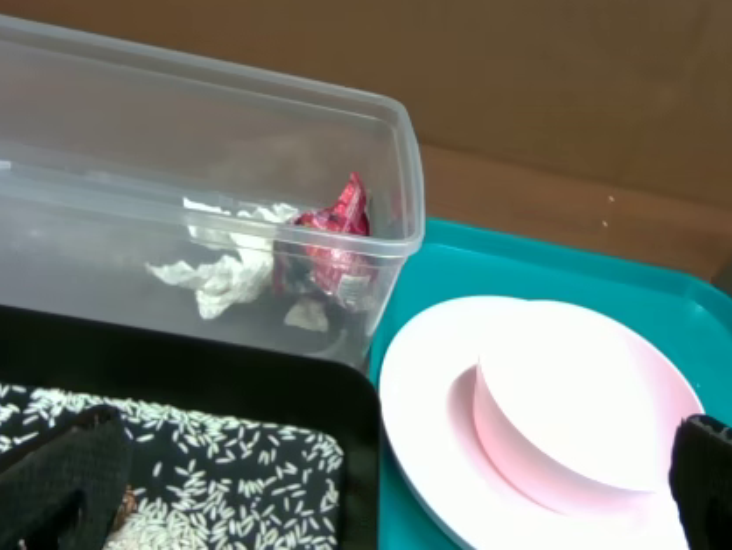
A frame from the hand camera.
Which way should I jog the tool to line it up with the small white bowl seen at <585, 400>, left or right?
right

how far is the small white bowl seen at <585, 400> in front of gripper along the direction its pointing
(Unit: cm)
15.1

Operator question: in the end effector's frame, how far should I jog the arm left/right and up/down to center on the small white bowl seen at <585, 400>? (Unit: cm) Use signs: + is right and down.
(9.3, 12.9)

